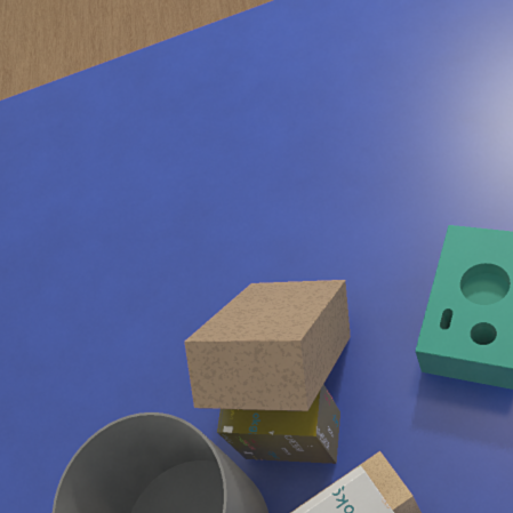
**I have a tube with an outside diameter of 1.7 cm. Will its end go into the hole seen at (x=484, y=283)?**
Yes.

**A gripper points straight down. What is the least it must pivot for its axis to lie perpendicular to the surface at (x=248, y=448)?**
Approximately 90°.

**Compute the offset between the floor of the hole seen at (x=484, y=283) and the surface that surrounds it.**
Approximately 1.5 cm.

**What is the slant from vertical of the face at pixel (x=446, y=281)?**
Approximately 90°.

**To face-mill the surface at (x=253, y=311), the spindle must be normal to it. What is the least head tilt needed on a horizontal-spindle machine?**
Approximately 44°.

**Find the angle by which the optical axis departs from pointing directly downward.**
Approximately 36°.

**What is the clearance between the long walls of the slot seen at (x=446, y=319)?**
Approximately 0.7 cm.

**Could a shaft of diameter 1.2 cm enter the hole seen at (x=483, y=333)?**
Yes.

